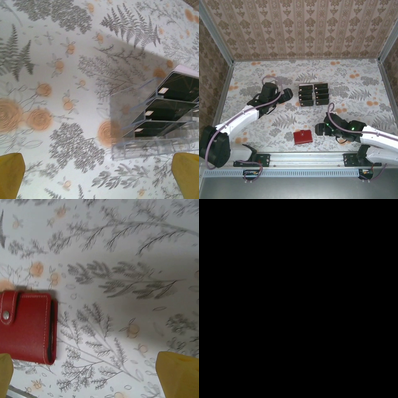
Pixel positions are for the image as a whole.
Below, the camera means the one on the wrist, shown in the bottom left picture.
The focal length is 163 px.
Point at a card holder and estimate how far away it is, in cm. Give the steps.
Pixel: (17, 327)
Edge pixels: (14, 359), (22, 291)
Apparent size = √((22 − 14)² + (359 − 291)²) = 68 px
True size ≈ 7.7 cm
Distance = focal length × true size / apparent size = 163 × 7.7 / 68 = 18.5 cm
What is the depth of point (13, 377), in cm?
20.4
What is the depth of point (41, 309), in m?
0.174
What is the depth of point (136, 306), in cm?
15.2
